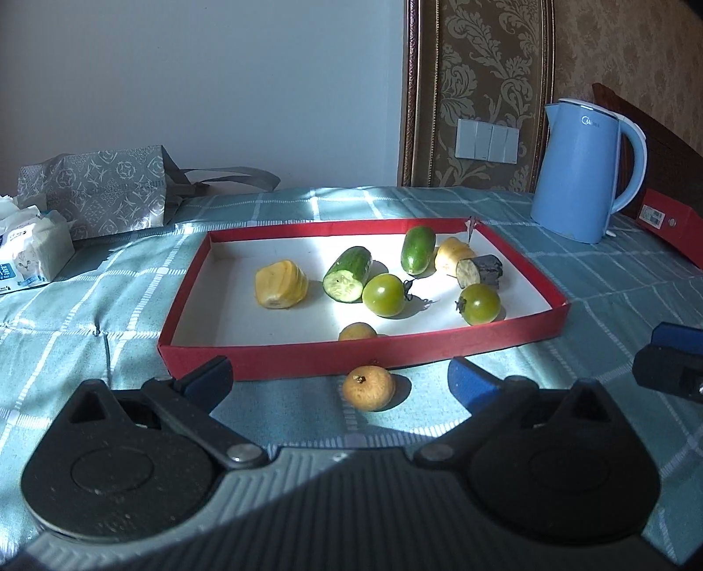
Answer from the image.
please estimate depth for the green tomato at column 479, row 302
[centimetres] 23.9 centimetres
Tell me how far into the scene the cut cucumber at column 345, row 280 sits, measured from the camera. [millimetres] 262 millimetres
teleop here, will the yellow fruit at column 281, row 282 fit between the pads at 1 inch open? No
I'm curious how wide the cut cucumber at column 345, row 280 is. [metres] 0.031 metres
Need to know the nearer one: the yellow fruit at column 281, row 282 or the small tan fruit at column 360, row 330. The small tan fruit
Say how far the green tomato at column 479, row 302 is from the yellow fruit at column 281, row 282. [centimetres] 15.7 centimetres
